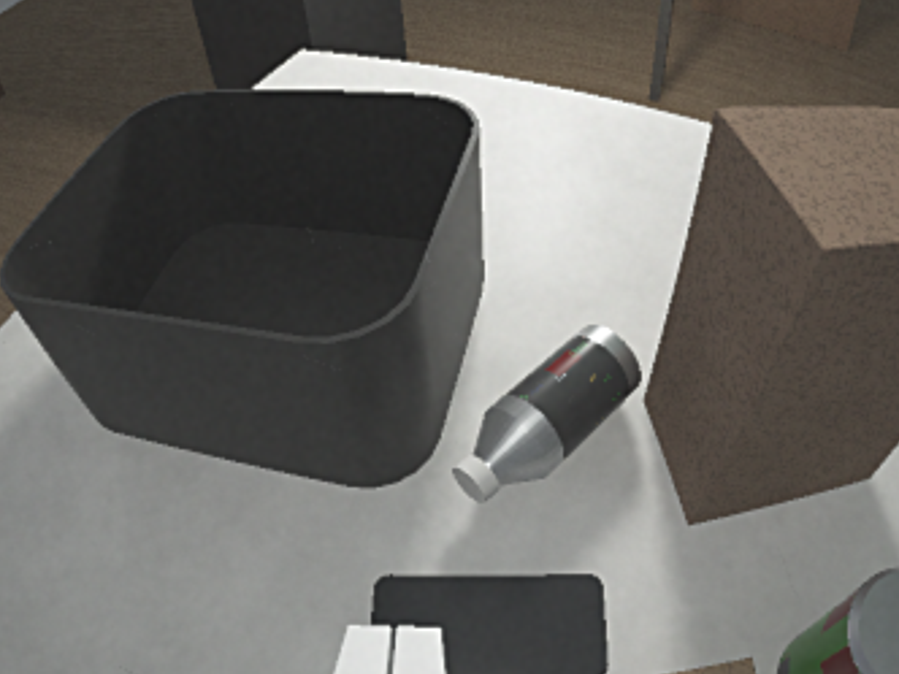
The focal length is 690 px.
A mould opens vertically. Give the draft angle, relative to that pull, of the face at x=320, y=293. Around 90°.
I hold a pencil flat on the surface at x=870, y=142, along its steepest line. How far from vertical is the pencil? Around 90°.
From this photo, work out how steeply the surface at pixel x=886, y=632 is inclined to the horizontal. Around 0°.
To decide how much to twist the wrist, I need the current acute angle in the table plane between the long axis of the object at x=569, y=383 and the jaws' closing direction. Around 44°.
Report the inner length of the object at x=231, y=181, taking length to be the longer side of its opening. Around 30.5 cm.
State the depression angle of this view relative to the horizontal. Around 49°.
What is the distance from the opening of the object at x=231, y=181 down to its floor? Around 15.2 cm.
